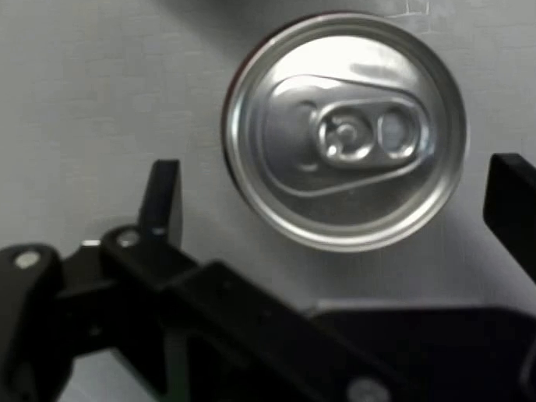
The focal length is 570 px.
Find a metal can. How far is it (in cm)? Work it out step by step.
Position in the image: (344, 120)
Opposite edges: (259, 46), (431, 218)
Apparent size = √((431 − 259)² + (218 − 46)²) = 243 px
Physical size ≈ 6.6 cm
Depth = focal length × physical size / apparent size = 570 × 6.6 / 243 = 15.5 cm
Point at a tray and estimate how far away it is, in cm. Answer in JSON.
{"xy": [37, 79], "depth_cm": 23.5}
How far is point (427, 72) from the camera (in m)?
0.154
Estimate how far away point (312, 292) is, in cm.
24.0
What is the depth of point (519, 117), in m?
0.231
